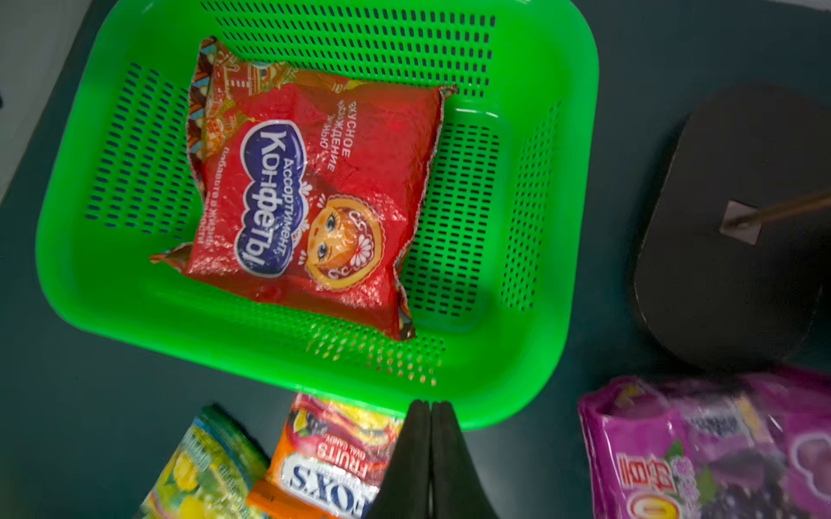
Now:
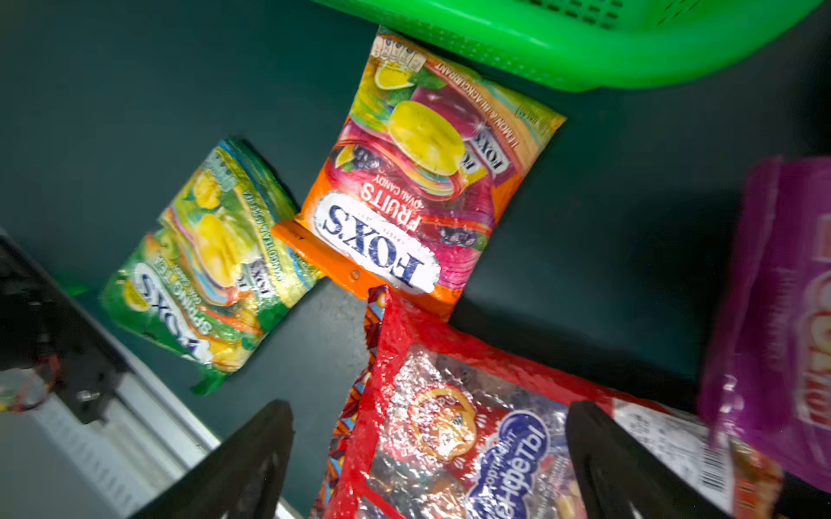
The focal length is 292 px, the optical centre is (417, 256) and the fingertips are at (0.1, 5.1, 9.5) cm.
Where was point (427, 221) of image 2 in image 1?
[373, 467]
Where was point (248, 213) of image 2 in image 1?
[224, 487]
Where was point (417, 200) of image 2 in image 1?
[362, 451]
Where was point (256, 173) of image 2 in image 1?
[228, 439]
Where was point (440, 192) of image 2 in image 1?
[378, 443]
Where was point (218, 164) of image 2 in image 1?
[194, 444]
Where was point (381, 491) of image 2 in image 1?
out of view
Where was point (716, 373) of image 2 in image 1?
out of view
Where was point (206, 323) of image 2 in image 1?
out of view
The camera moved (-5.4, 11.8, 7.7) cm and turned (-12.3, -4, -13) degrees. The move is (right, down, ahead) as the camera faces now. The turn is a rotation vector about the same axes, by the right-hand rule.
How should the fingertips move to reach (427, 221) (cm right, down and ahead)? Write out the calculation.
In image 1: (373, 467)
Lens distortion: small, but non-square pixels can throw off triangulation
Depth by eye ≈ 19.1 cm
Right of the camera ≈ 0.7 cm
Down from the camera ≈ -2.1 cm
From the fingertips = (right, down, depth) - fingertips = (0.7, -2.1, 19.1) - (0.1, 5.1, 9.5) = (0.6, -7.2, 9.6) cm
Between the fingers? no
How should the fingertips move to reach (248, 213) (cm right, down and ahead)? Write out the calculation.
In image 1: (224, 487)
Lens distortion: small, but non-square pixels can throw off triangulation
Depth by eye ≈ 21.6 cm
Right of the camera ≈ -12.5 cm
Down from the camera ≈ -3.0 cm
From the fingertips = (right, down, depth) - fingertips = (-12.5, -3.0, 21.6) - (0.1, 5.1, 9.5) = (-12.6, -8.1, 12.1) cm
Between the fingers? no
